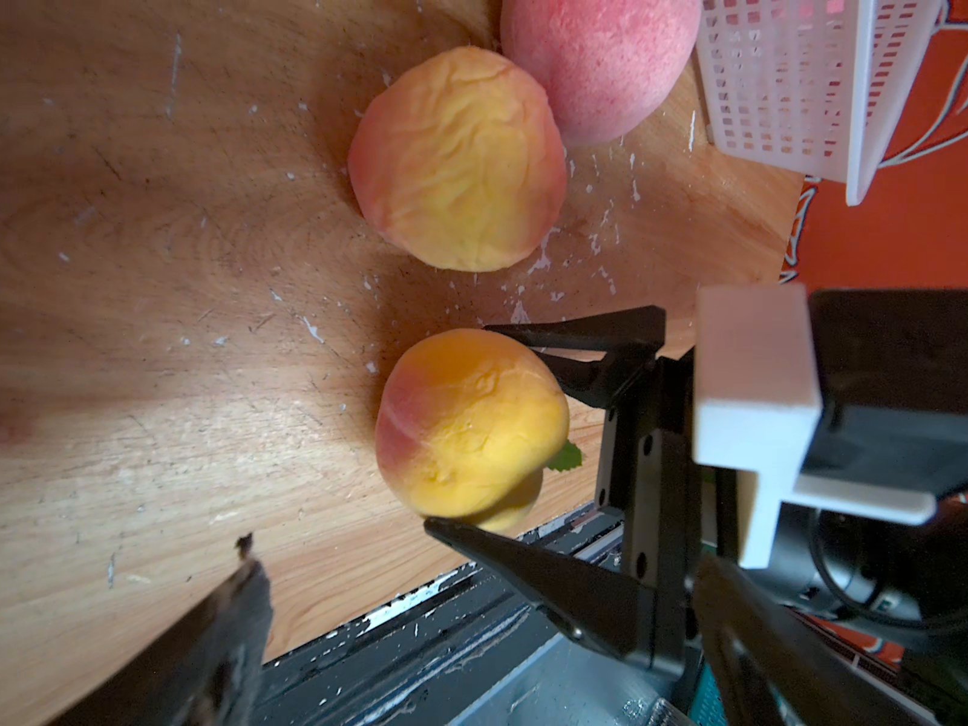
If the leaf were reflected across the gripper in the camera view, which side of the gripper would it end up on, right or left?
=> Left.
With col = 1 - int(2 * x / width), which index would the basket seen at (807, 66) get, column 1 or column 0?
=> Column 0.
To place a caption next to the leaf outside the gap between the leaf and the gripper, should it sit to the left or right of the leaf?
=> Right.
